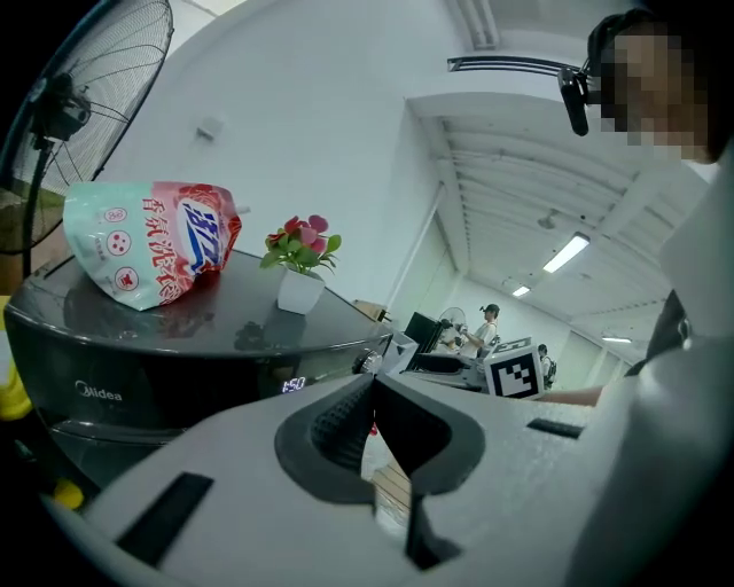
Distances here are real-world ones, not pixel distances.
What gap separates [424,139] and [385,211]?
0.903 meters

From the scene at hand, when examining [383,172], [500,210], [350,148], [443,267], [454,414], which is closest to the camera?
[454,414]

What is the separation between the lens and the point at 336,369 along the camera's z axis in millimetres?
252

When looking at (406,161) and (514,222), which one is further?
(514,222)

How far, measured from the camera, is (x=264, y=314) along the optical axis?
0.217 meters

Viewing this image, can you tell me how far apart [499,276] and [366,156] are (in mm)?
4645

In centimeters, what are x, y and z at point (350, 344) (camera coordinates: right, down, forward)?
(-3.1, 8.5, 26.4)

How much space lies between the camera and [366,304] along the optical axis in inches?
65.34

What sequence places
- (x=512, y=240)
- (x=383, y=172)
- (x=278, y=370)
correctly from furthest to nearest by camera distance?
(x=512, y=240) > (x=383, y=172) > (x=278, y=370)

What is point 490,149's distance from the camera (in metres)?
1.243

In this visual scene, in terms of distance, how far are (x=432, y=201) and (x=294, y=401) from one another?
2354mm

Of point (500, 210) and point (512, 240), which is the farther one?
point (512, 240)

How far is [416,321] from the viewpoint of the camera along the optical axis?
248.3cm

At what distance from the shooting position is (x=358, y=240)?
4.233ft

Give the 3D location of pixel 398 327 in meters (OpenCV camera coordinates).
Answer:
(0.508, 0.659, 3.036)

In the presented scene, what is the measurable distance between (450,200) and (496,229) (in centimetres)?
104.2

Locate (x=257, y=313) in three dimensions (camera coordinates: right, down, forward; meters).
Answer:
(-0.153, 0.031, 0.210)

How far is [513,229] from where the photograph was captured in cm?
219.8

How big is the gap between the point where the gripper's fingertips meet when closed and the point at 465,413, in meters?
0.063

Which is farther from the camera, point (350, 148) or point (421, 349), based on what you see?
point (421, 349)

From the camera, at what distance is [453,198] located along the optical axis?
2229 mm

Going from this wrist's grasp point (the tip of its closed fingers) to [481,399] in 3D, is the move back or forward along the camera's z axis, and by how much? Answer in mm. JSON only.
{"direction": "back", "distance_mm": 48}

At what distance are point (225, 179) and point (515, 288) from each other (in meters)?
5.185

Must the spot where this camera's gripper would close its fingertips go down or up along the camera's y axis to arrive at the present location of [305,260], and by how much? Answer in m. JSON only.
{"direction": "up", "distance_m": 0.097}

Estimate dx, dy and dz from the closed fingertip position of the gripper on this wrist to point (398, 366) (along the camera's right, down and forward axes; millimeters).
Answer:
(250, 638, 1381)

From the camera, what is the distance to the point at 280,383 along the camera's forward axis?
0.172 meters

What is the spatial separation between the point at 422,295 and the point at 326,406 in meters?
3.482
